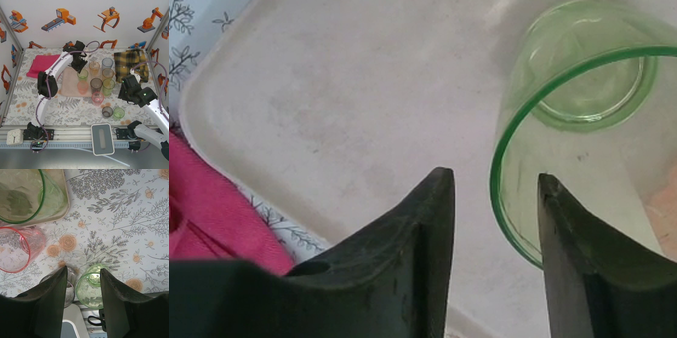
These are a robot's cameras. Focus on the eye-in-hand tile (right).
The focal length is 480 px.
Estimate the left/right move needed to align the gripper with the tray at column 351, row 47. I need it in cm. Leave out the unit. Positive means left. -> 6.4
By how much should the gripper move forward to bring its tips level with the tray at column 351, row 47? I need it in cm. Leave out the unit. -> 7.8
